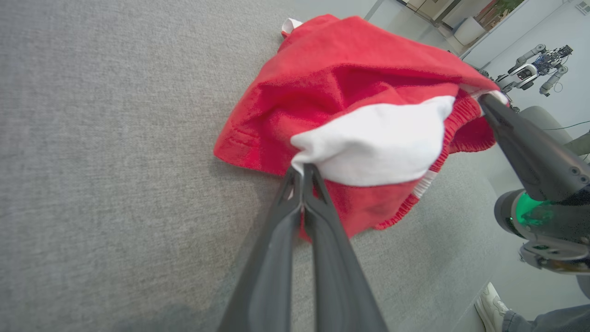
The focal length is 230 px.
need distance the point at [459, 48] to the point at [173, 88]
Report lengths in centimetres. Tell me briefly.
Best guess: 407.6 centimeters.
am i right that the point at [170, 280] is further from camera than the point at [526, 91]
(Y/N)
N
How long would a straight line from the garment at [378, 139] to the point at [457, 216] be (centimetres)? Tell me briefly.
About 24.5 centimeters apart.
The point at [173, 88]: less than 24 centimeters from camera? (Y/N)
Y
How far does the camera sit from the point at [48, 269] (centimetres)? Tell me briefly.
Estimated at 7.3 centimeters.
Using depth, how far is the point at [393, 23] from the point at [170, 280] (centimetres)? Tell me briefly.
Somewhere around 269.3 centimeters.
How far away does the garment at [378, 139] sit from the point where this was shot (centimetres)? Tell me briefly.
Around 9.1 centimeters.
